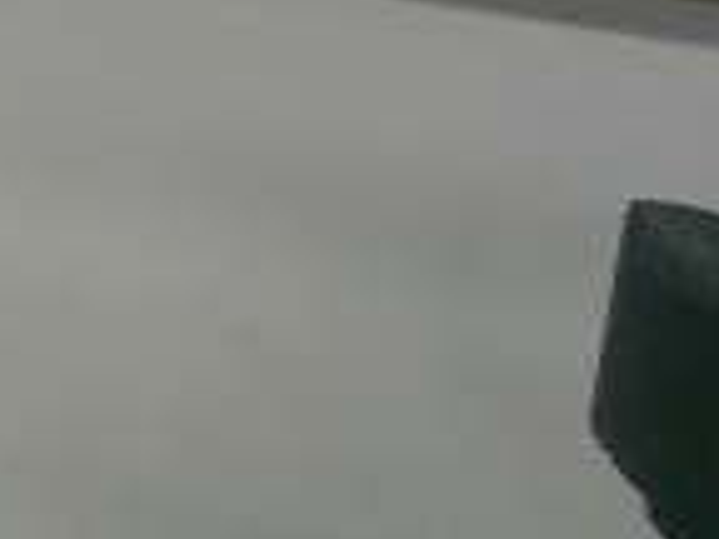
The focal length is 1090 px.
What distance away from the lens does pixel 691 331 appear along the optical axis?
0.304 ft

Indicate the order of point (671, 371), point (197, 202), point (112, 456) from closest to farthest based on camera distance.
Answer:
point (671, 371), point (112, 456), point (197, 202)

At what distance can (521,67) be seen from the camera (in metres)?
0.191

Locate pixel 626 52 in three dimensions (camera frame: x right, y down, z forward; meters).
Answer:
(0.043, -0.036, 0.196)

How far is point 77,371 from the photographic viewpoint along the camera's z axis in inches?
5.83

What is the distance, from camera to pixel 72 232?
0.161 meters

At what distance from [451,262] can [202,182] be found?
4.0cm

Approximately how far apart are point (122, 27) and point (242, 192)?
0.042 meters

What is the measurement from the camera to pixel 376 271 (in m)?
0.164

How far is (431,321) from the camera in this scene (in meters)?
0.161

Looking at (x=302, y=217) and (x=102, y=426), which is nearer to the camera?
(x=102, y=426)

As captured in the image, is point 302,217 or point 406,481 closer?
point 406,481

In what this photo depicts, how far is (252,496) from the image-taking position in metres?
0.142

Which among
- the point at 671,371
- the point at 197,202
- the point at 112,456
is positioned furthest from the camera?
the point at 197,202

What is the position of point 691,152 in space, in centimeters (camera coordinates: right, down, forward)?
(5.0, -1.8, 18.5)

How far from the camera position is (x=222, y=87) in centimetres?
18.1

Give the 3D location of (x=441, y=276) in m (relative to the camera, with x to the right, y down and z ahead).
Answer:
(0.011, 0.001, 0.165)

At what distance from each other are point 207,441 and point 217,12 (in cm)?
8.3

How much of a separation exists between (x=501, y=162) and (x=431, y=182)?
1.2cm

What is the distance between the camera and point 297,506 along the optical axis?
0.142 meters

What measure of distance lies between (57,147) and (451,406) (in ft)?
0.241

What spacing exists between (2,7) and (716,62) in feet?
0.400

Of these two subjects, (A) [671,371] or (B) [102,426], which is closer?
(A) [671,371]
